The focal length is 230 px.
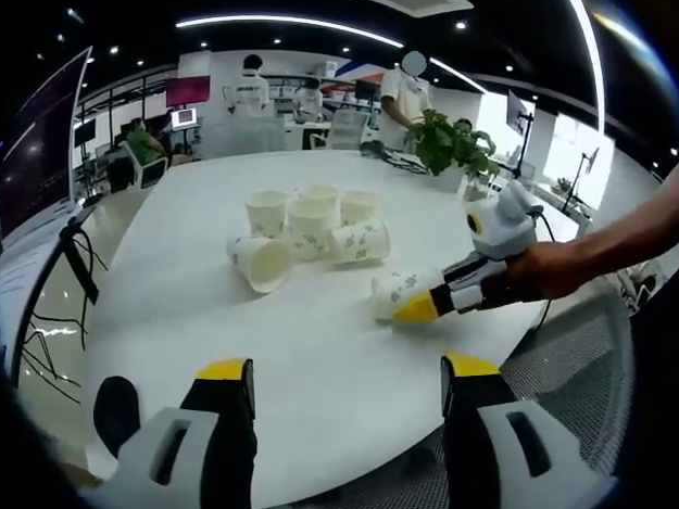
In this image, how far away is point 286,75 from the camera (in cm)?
396.2

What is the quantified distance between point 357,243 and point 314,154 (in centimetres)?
85.0

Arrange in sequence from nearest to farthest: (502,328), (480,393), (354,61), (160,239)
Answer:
1. (480,393)
2. (502,328)
3. (160,239)
4. (354,61)

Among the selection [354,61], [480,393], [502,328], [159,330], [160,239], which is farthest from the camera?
[354,61]

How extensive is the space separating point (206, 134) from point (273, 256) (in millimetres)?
994

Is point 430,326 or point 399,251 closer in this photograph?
point 430,326

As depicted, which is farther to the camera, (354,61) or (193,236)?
(354,61)

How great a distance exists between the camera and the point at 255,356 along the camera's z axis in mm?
224

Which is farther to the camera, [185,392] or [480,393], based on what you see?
[185,392]

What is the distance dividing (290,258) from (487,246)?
0.252 metres

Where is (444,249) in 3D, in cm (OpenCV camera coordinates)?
(22.2, -1.1, 44.8)

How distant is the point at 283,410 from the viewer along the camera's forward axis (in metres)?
0.179

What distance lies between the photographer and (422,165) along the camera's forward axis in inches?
45.09

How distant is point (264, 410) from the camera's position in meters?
0.176

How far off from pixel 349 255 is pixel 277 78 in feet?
18.152

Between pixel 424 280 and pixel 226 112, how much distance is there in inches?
102.50

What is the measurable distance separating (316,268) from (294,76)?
5.667m

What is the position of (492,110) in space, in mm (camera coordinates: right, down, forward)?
(3469, -3291, 3568)

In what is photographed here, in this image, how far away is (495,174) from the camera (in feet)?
2.339

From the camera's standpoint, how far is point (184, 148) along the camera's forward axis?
2.288 m

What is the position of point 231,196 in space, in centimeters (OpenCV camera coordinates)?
(-28.9, -15.3, 55.4)

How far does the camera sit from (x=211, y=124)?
0.863 m

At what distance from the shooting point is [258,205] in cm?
35.7
